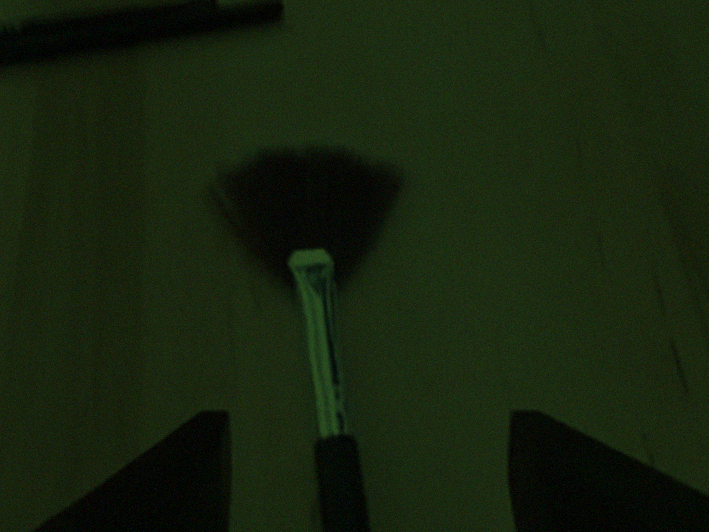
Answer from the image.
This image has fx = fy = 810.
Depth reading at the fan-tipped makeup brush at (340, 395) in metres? around 0.148 metres
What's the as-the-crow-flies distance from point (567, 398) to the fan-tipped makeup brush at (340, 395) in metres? around 0.041 metres
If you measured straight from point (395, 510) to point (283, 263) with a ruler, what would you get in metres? around 0.055 metres
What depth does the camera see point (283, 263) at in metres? around 0.165 metres
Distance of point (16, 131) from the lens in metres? around 0.187 metres
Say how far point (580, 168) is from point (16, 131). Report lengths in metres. around 0.129 metres
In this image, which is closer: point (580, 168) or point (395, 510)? point (395, 510)
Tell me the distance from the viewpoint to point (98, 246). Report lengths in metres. around 0.169 metres
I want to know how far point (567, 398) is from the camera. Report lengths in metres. around 0.148 metres
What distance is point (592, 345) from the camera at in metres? around 0.154 metres
